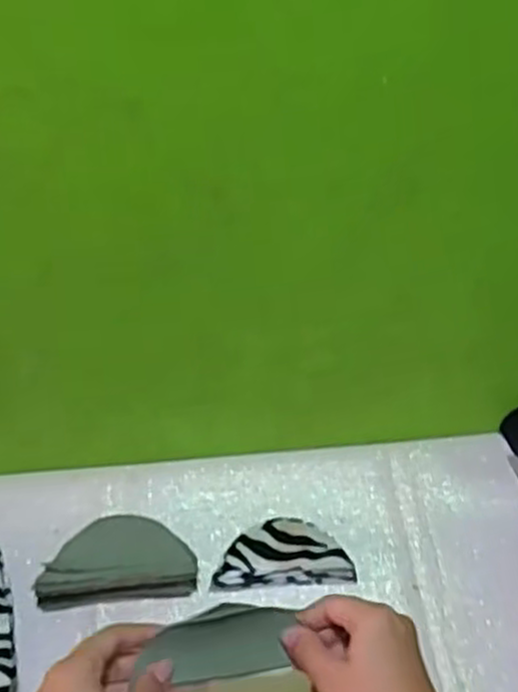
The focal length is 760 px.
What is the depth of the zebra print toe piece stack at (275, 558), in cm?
63.6
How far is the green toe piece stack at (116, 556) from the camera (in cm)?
60.5
